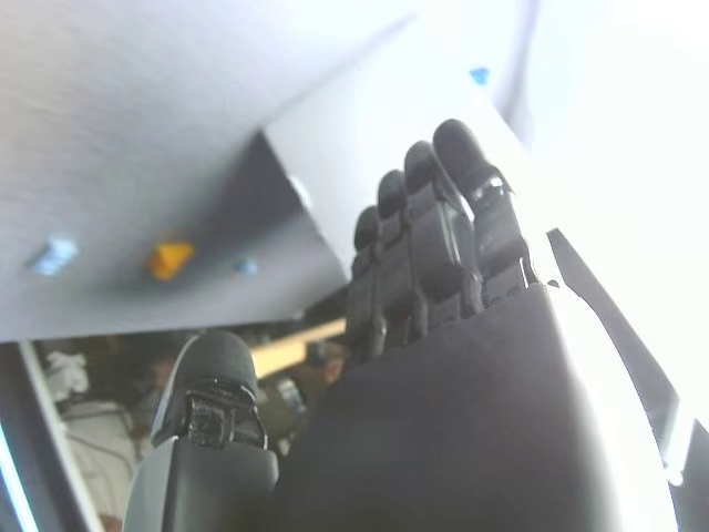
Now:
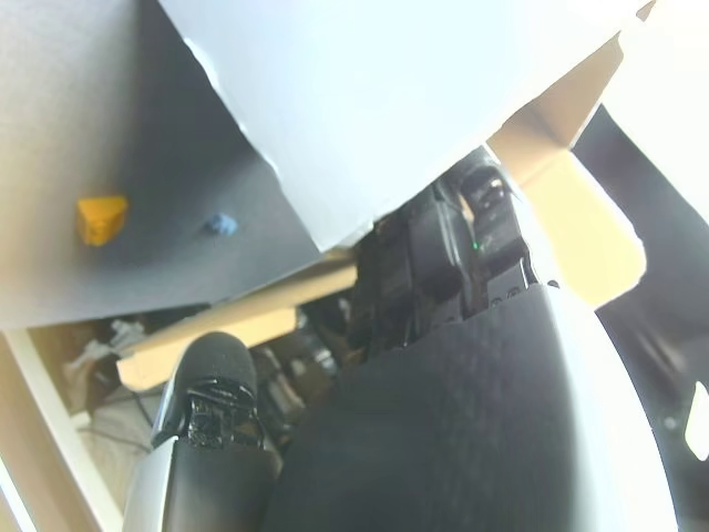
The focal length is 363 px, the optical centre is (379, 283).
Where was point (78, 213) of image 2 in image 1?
[155, 254]
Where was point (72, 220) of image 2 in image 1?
[149, 258]
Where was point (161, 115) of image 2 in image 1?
[237, 196]
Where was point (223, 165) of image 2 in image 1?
[263, 226]
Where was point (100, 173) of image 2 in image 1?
[182, 229]
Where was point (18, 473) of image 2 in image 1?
[22, 469]
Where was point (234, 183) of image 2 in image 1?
[266, 238]
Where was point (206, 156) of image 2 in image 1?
[254, 220]
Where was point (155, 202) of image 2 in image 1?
[208, 249]
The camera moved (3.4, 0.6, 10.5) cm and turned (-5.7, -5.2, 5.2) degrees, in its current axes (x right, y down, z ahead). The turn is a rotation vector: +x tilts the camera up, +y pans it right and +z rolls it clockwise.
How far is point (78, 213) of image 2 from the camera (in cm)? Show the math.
Same point in image 1: (155, 254)
Lens distortion: small
Corrected for the turn = (155, 254) rotated by (5.7, 5.2, -5.2) degrees = (193, 238)
Parallax in x = 193 - 78 = 115 px
Pixels from centre = 193 - 379 = -186 px
Depth = (focal length × move right - pixels from centre × move ahead) / parallax = (363 × 3.4 - (-186) × 10.5) / 115 = (1234.2 - (-1953)) / 115 = 3187.2 / 115 = 27.7 cm
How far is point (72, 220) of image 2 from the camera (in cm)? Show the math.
Same point in image 1: (149, 258)
Lens distortion: small
Corrected for the turn = (149, 258) rotated by (5.7, 5.2, -5.2) degrees = (188, 242)
Parallax in x = 188 - 72 = 116 px
Pixels from centre = 188 - 379 = -191 px
Depth = (focal length × move right - pixels from centre × move ahead) / parallax = (363 × 3.4 - (-191) × 10.5) / 116 = (1234.2 - (-2005.5)) / 116 = 3239.7 / 116 = 27.9 cm
